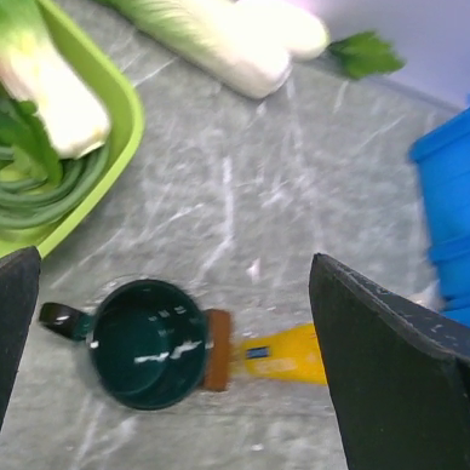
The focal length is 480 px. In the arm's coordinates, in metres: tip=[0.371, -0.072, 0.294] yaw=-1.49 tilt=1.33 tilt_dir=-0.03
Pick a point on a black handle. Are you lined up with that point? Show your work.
Black handle: pixel (61, 317)
Where the gripper would land if lowered straight down: (50, 355)
Offset right in the image ~ -0.005 m (as if seen from straight overhead; perspective puts the point's pixel right of the landing spot)
Offset up in the image ~ 0.016 m
Image right, in the arm's axes = (cos(yaw), sin(yaw)) = (cos(-1.49), sin(-1.49)) = (0.081, -0.997)
Image up, in the arm's axes = (-sin(yaw), cos(yaw)) = (0.997, 0.081)
Move = offset right * image right + offset up * image up = -0.005 * (0.081, -0.997) + 0.016 * (0.997, 0.081) = (0.016, 0.006) m
Target = tip + move = (0.371, -0.072) + (0.016, 0.006) = (0.387, -0.066) m
Length of the move = sqrt(0.016**2 + 0.006**2) = 0.017 m
Lined up (within 0.02 m)? 0.017 < 0.02, so yes
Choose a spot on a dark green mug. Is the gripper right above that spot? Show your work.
Dark green mug: pixel (147, 338)
Where the gripper would land if lowered straight down: (50, 355)
Offset right in the image ~ 0.077 m
Offset up in the image ~ 0.017 m
Image right, in the arm's axes = (cos(yaw), sin(yaw)) = (cos(-1.49), sin(-1.49)) = (0.081, -0.997)
Image up, in the arm's axes = (-sin(yaw), cos(yaw)) = (0.997, 0.081)
Move = offset right * image right + offset up * image up = 0.077 * (0.081, -0.997) + 0.017 * (0.997, 0.081) = (0.023, -0.075) m
Target = tip + move = (0.371, -0.072) + (0.023, -0.075) = (0.394, -0.147) m
Length of the move = sqrt(0.023**2 + (-0.075)**2) = 0.078 m
Lined up (within 0.02 m)? 0.078 >= 0.02, so no
